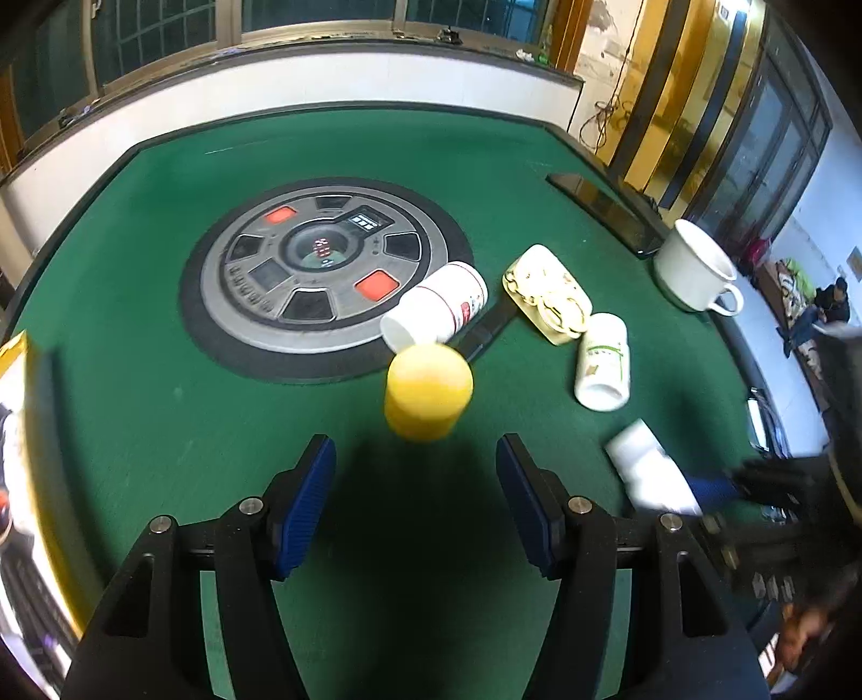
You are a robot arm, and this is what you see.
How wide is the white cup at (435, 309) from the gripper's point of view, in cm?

3 centimetres

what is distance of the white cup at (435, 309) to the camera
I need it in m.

0.17 metres

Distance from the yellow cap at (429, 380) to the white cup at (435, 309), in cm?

4 centimetres

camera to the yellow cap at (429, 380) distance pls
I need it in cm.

15 centimetres

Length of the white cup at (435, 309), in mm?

65 millimetres

